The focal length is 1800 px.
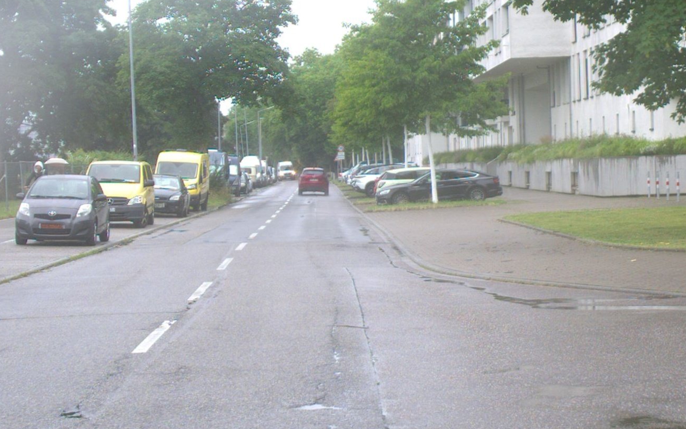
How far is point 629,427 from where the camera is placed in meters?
10.7

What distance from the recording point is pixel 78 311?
65.1ft

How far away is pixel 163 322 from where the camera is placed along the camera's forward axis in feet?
59.5

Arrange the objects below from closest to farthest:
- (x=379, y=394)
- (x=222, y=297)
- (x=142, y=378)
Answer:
1. (x=379, y=394)
2. (x=142, y=378)
3. (x=222, y=297)

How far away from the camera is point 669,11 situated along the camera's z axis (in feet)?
94.8

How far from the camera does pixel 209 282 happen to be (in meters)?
24.5

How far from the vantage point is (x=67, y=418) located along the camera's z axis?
37.1 feet

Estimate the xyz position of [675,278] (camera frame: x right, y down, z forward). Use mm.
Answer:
(4225, 802, 22939)

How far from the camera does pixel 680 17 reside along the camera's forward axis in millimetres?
28688

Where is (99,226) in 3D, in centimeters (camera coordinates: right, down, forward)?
(-515, 25, 3807)

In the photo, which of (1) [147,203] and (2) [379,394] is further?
(1) [147,203]

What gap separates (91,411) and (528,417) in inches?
108

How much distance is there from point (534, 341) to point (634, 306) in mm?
4243

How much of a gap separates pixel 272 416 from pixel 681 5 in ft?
63.1

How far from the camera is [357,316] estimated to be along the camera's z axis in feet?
60.8

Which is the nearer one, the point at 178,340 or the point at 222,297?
the point at 178,340

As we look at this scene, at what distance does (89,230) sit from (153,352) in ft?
77.0

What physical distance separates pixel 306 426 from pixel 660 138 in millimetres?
62140

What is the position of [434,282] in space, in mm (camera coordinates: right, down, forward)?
(1236, 913, 24377)

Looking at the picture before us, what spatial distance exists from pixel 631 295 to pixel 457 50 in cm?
4269

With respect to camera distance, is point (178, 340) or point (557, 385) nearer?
point (557, 385)

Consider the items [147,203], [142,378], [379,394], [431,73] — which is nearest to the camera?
[379,394]

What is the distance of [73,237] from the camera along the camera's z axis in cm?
3800
